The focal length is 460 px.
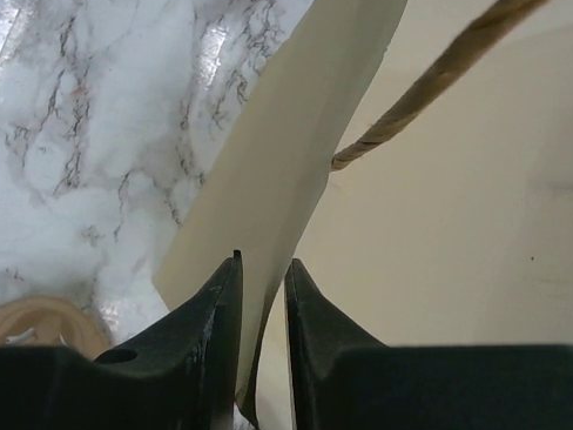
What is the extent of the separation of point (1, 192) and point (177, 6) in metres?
0.194

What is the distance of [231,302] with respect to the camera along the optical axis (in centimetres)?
10.9

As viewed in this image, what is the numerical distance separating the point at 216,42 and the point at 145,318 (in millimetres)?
231

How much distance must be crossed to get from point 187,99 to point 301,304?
302mm

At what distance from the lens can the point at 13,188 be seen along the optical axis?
322 millimetres

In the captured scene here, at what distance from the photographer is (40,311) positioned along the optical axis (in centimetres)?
29.4

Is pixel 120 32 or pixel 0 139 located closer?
pixel 0 139

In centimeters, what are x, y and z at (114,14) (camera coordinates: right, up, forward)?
(-13.1, 15.3, 34.7)

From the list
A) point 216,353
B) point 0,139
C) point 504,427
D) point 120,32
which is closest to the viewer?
point 504,427

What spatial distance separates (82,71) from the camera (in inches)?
13.32

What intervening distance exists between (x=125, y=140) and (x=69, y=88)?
2.09 inches

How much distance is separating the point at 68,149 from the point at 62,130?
0.047 feet

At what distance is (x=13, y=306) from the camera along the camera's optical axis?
11.11 inches

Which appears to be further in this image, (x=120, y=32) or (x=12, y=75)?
(x=120, y=32)

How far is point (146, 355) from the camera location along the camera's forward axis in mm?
75

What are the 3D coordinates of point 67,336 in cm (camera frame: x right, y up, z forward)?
(-15.0, -8.4, 31.4)

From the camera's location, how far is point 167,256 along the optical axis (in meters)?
0.355

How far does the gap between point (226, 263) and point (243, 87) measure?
0.911 ft

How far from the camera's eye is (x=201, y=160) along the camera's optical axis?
376 millimetres

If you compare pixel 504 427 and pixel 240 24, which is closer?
pixel 504 427

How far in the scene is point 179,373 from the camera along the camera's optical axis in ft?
0.207

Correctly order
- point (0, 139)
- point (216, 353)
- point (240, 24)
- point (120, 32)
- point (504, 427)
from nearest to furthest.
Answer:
point (504, 427)
point (216, 353)
point (0, 139)
point (120, 32)
point (240, 24)

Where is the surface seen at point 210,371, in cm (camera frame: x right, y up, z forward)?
(-1.3, -2.6, 7.8)
